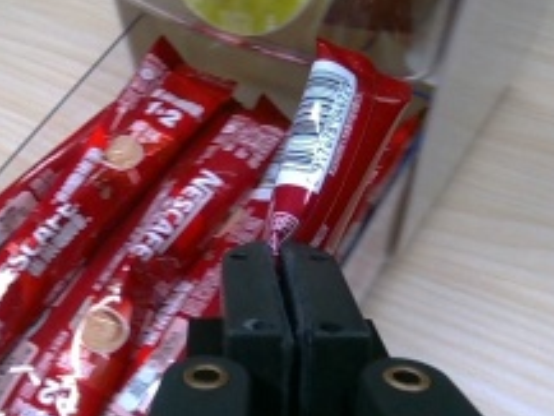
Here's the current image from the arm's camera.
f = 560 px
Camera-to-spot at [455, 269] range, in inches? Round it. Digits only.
10

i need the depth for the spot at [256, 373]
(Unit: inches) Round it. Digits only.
3

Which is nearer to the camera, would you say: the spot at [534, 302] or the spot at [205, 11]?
spot at [205, 11]

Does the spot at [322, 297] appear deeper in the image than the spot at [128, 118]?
No.

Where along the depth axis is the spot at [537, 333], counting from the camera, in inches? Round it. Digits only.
9

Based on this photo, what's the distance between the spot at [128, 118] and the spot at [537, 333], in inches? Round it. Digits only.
7

